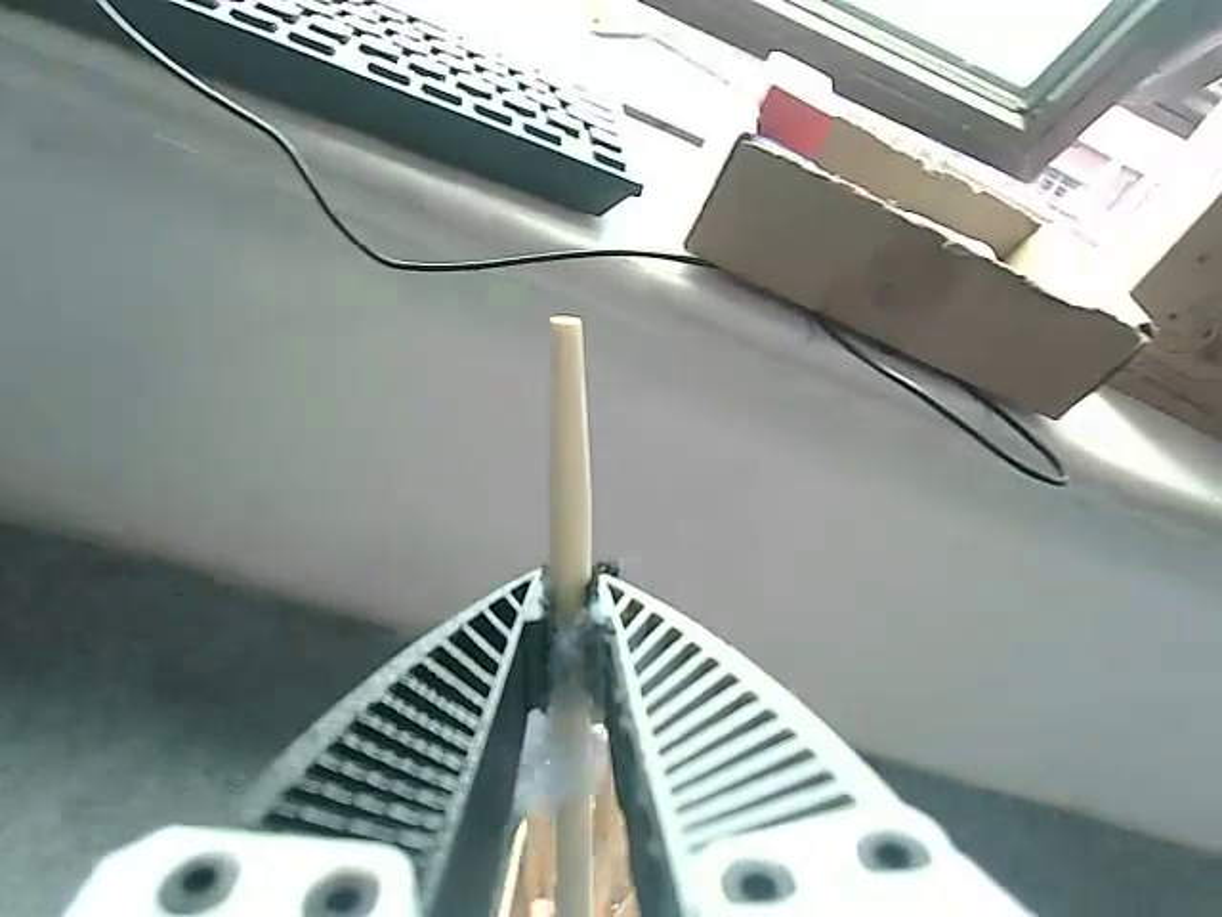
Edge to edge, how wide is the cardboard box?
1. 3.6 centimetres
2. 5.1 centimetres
2
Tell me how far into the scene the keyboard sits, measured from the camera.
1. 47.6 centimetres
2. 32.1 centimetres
2
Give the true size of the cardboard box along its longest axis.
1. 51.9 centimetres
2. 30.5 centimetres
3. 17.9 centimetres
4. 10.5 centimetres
3
